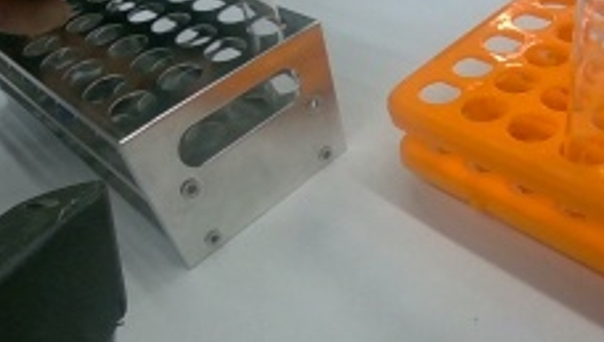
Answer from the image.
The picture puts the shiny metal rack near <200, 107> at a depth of 23.3 centimeters.
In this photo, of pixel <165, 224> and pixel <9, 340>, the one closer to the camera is pixel <9, 340>.
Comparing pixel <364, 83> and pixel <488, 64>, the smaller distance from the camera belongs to pixel <488, 64>.
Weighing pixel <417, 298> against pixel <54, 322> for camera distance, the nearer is pixel <54, 322>.
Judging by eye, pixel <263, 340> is 22.6 centimeters from the camera.
